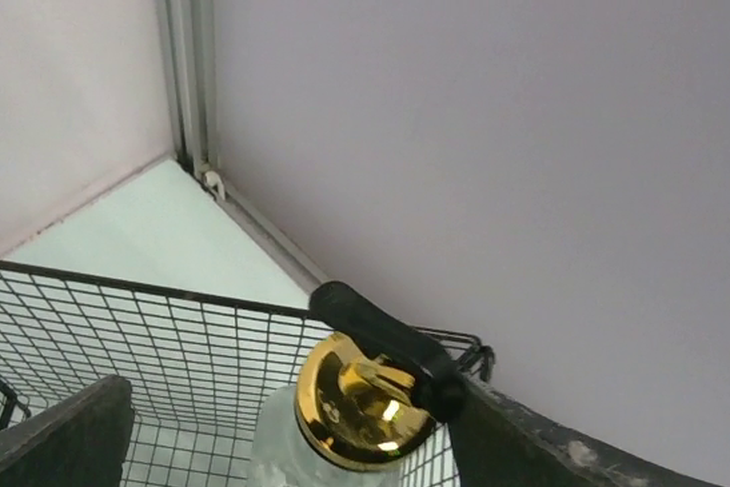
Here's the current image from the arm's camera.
Query: Determine the left-right offset of the gold lid at pixel (x=362, y=423) from the fingertips. [cm]
Result: The lateral offset of the gold lid at pixel (x=362, y=423) from the gripper fingertips is 1.8 cm to the right.
Query: Work out how far the gold lid at pixel (x=362, y=423) is from the camera's viewpoint. [cm]
Result: In this image, the depth of the gold lid at pixel (x=362, y=423) is roughly 13.6 cm.
